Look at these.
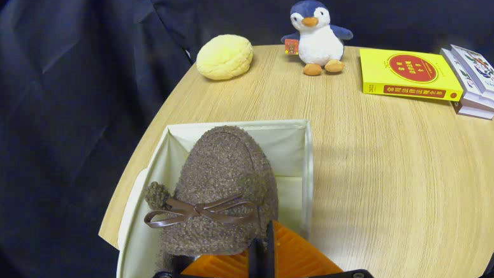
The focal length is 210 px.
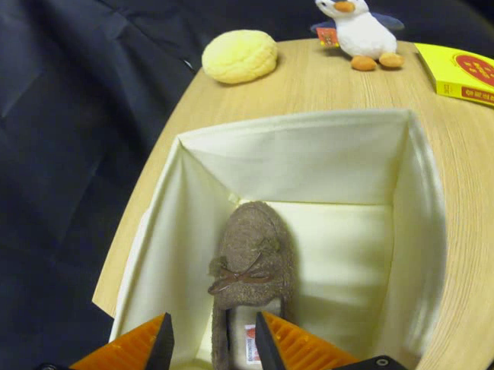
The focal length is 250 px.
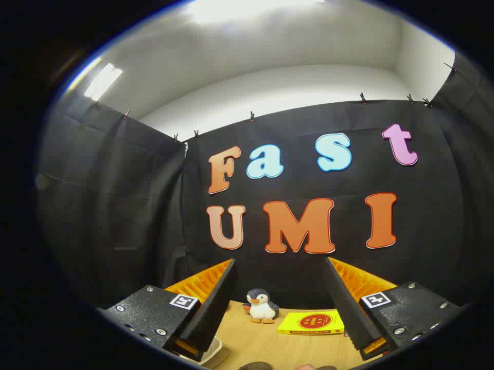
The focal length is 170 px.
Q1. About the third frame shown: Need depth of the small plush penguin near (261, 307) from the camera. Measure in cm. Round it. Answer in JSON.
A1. {"answer_cm": 54}

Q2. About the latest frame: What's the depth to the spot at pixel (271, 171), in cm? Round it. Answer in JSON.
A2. {"answer_cm": 92}

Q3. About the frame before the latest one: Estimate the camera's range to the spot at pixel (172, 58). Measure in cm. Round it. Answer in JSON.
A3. {"answer_cm": 84}

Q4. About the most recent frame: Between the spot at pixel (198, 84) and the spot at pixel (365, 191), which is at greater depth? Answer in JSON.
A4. {"answer": "spot at pixel (198, 84)"}

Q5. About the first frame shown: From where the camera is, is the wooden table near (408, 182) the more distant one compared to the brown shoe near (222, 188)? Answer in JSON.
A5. {"answer": true}

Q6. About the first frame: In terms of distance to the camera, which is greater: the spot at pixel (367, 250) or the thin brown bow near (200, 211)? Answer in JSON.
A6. {"answer": "spot at pixel (367, 250)"}

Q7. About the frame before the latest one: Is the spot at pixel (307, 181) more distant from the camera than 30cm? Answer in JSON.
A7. {"answer": false}

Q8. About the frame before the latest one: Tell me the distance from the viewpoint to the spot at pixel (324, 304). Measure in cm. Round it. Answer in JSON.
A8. {"answer_cm": 24}

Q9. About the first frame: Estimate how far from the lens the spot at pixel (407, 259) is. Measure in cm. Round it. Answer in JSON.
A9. {"answer_cm": 21}

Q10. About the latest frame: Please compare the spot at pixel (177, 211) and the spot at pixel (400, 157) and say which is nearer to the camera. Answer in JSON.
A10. {"answer": "spot at pixel (400, 157)"}

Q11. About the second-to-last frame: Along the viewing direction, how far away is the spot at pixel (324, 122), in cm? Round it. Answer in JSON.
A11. {"answer_cm": 17}

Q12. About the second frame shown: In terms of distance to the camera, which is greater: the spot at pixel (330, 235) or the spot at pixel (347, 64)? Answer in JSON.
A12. {"answer": "spot at pixel (347, 64)"}

